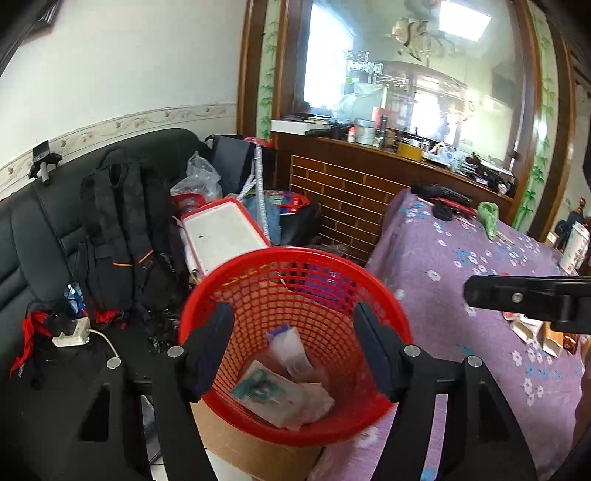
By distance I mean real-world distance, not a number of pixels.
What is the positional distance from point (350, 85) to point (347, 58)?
16.7 cm

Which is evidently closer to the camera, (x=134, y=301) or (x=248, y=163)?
(x=134, y=301)

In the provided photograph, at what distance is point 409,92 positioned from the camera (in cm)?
78.6

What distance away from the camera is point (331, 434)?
0.358ft

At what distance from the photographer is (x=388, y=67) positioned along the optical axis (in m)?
0.775

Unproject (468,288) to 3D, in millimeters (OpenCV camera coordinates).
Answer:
(106, 25, 106)

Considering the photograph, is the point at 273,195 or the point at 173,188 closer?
the point at 173,188

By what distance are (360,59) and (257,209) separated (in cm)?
94.6

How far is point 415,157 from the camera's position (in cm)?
75.9

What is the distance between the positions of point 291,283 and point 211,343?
7.66 inches

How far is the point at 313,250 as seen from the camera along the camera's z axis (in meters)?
0.265

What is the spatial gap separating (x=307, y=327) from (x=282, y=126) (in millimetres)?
977

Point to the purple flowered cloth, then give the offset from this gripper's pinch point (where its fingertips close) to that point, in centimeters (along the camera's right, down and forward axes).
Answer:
[462, 266], offset (31.2, 0.3, 20.5)

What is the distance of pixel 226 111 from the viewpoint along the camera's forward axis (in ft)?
4.255

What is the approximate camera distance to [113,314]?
1.658 ft

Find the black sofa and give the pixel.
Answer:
(44, 222)

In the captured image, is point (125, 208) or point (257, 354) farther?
point (125, 208)

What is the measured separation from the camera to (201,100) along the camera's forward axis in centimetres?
109.2

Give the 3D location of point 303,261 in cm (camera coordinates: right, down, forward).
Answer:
(1.1, 1.8, 26.3)
